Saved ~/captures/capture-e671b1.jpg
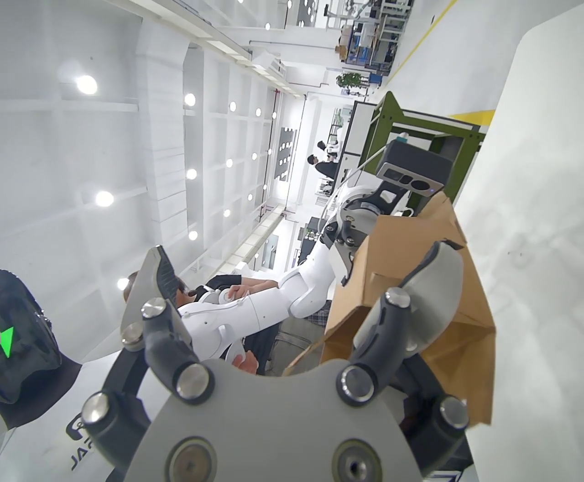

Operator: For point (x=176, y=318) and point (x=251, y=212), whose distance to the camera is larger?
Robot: point (x=251, y=212)
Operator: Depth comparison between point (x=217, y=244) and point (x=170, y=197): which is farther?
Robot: point (x=217, y=244)
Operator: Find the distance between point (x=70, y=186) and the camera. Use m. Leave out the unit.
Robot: 3.24
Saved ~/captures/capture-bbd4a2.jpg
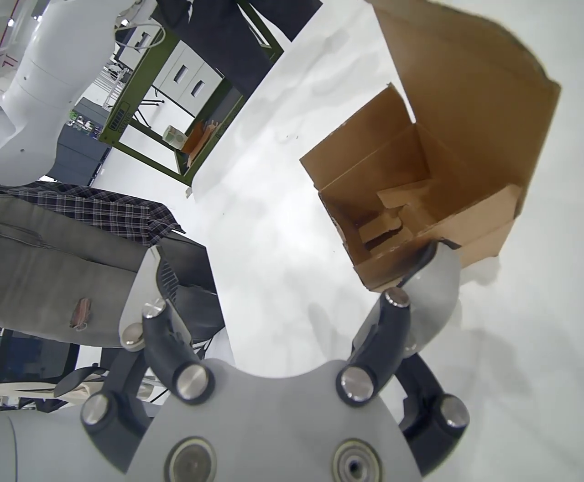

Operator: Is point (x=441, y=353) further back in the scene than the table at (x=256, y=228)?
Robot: No.
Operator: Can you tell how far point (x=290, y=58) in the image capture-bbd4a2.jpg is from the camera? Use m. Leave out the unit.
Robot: 0.40
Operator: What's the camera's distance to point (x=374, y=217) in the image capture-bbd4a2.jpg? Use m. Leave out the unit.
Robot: 0.21
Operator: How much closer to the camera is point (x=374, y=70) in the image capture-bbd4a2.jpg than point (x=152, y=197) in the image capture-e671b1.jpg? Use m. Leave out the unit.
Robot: 3.99
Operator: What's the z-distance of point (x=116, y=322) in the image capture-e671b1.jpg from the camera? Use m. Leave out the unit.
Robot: 4.19
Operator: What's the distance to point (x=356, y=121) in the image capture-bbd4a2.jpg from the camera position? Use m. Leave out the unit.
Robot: 0.15
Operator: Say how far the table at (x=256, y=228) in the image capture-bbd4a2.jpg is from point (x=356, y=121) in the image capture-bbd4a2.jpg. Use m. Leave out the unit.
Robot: 0.22
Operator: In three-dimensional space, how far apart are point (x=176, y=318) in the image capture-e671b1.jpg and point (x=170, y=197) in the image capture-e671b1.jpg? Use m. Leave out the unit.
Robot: 4.98
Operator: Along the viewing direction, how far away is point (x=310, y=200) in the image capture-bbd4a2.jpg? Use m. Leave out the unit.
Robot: 0.28
